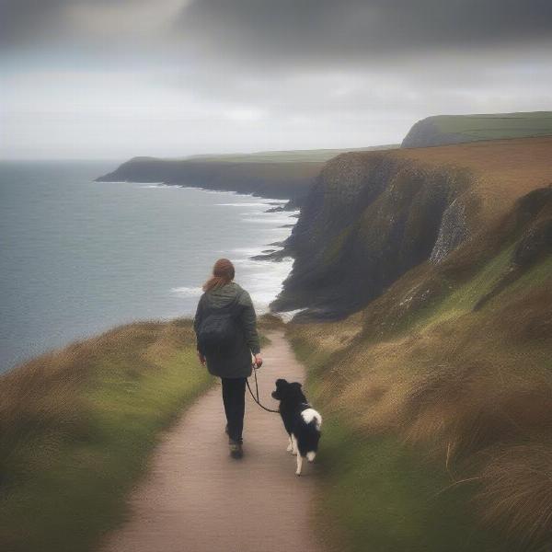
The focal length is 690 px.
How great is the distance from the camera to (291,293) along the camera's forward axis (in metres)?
60.2

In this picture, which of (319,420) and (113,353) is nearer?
(319,420)

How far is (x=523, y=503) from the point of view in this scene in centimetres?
605

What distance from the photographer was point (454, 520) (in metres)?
6.72

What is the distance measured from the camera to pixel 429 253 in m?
45.7

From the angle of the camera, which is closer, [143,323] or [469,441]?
[469,441]

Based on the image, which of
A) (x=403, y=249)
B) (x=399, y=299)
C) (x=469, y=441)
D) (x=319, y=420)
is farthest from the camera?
(x=403, y=249)

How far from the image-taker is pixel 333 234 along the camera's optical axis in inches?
2842

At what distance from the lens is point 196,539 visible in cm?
727

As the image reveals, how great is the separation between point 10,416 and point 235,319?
3284 millimetres

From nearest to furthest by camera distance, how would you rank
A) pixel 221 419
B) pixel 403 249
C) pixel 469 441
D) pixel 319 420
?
pixel 469 441 → pixel 319 420 → pixel 221 419 → pixel 403 249

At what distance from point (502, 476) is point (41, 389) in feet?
25.1

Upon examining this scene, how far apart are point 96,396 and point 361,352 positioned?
7.67 metres

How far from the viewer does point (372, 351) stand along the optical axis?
55.2 ft

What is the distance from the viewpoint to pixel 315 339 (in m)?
28.0

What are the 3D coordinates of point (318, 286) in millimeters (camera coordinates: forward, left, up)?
(59906, -3714, -919)

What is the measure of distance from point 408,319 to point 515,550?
15.5 m

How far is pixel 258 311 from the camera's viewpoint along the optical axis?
5878 cm

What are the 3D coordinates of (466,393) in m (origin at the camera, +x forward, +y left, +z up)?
(8.56, -2.37, -1.46)

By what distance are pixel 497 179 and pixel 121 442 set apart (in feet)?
108

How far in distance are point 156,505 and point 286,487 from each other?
5.48ft

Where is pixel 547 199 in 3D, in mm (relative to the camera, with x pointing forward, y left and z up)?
(21391, -8428, 2382)
